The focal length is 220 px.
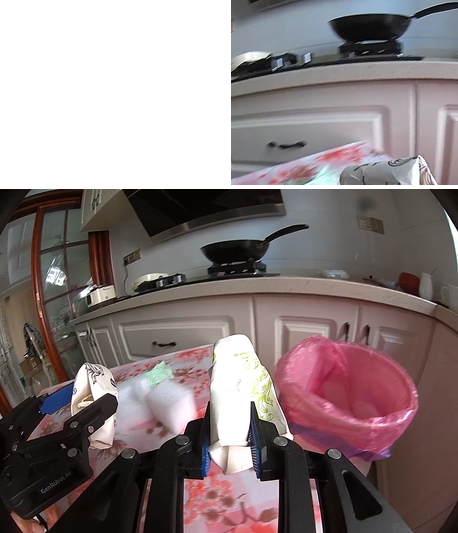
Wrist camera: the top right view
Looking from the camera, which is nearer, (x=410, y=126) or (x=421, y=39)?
(x=410, y=126)

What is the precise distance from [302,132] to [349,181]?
507mm

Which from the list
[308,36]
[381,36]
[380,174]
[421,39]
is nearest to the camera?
[380,174]

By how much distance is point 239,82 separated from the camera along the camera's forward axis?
1.940ft

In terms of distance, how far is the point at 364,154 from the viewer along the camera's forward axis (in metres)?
0.474

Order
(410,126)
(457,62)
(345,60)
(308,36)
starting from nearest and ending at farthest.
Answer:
(457,62) < (410,126) < (345,60) < (308,36)

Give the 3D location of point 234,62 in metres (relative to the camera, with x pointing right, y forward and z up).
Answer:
(-0.517, 0.931, 0.167)

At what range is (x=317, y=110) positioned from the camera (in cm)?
57.5

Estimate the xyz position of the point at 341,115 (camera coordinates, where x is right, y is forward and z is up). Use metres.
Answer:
(-0.009, 0.561, -0.059)

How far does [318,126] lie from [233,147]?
358 mm

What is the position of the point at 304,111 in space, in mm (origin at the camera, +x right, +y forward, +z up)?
(-110, 586, -49)

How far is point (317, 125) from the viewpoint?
582 mm

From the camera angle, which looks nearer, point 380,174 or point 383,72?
point 380,174

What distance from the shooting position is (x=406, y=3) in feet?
3.195

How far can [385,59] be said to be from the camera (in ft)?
1.837

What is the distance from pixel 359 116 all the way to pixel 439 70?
22.8cm

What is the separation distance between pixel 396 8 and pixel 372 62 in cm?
63.9

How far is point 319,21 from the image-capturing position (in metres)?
1.099

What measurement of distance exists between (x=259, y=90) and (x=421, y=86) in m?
0.421

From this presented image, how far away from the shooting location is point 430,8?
1.986 ft

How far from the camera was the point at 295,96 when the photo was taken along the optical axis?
0.575 metres

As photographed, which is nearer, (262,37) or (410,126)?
(410,126)

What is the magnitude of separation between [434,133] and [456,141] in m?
0.065
